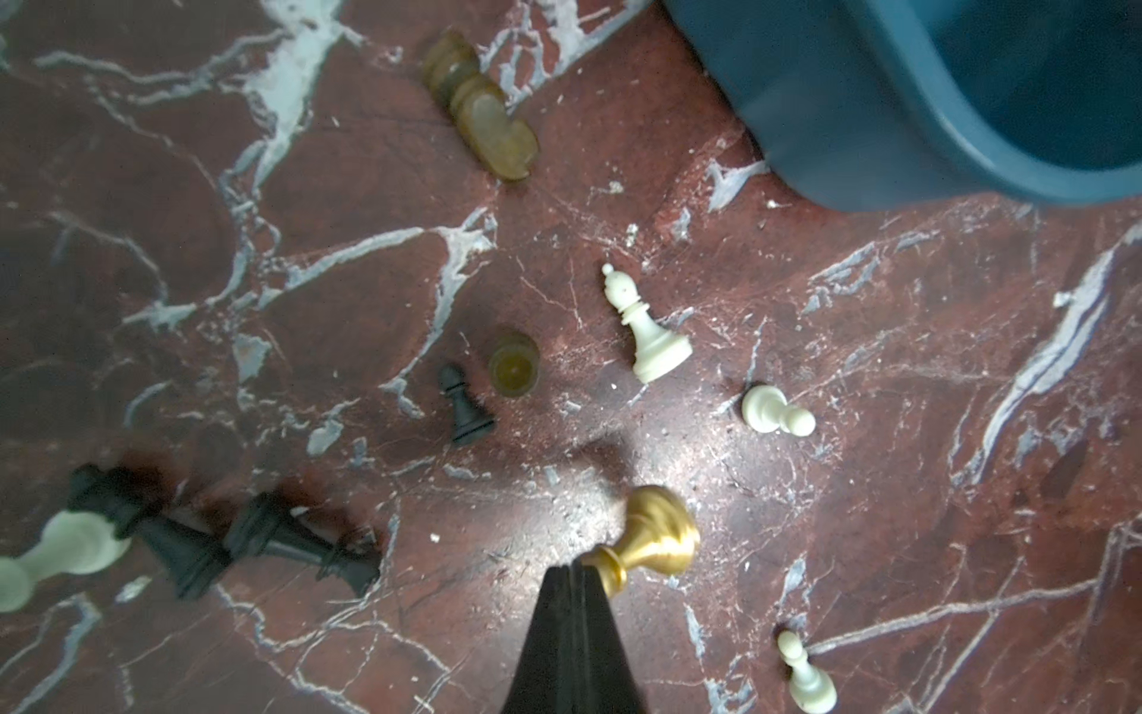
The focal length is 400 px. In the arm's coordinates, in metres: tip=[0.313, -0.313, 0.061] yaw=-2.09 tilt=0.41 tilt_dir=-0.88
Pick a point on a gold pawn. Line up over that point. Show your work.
Gold pawn: at (660, 539)
Going straight down, the gripper lands at: (550, 495)
Error right in the image ≈ 0.027 m
Error up in the image ≈ 0.001 m
Image right, in the arm's axes = (cos(yaw), sin(yaw)) = (cos(-2.09), sin(-2.09)) = (-0.496, -0.868)
Image up, in the arm's axes = (-sin(yaw), cos(yaw)) = (0.868, -0.496)
Move = error right * image right + error up * image up = 0.027 * (-0.496, -0.868) + 0.001 * (0.868, -0.496) = (-0.013, -0.024) m
New position = tip + move = (0.313, -0.313) + (-0.013, -0.024) = (0.300, -0.337) m
Distance to move = sqrt((-0.013)^2 + (-0.024)^2) = 0.027 m
Already lined up (within 0.02 m)? 0.027 >= 0.02, so no
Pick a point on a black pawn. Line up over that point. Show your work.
Black pawn: at (473, 422)
Going straight down, the gripper lands at: (550, 495)
Error right in the image ≈ -0.024 m
Error up in the image ≈ 0.029 m
Image right, in the arm's axes = (cos(yaw), sin(yaw)) = (cos(-2.09), sin(-2.09)) = (-0.496, -0.868)
Image up, in the arm's axes = (-sin(yaw), cos(yaw)) = (0.868, -0.496)
Move = error right * image right + error up * image up = -0.024 * (-0.496, -0.868) + 0.029 * (0.868, -0.496) = (0.037, 0.006) m
New position = tip + move = (0.313, -0.313) + (0.037, 0.006) = (0.350, -0.307) m
Distance to move = sqrt(0.037^2 + 0.006^2) = 0.037 m
Already lined up (within 0.02 m)? 0.037 >= 0.02, so no
